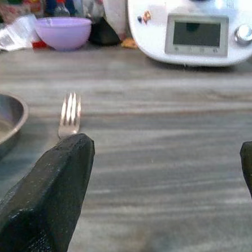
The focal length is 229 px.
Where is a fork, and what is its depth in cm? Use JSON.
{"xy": [70, 113], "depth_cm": 29.5}
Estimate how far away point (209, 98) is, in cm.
34.9
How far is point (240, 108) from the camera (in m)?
0.322
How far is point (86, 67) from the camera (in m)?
0.464
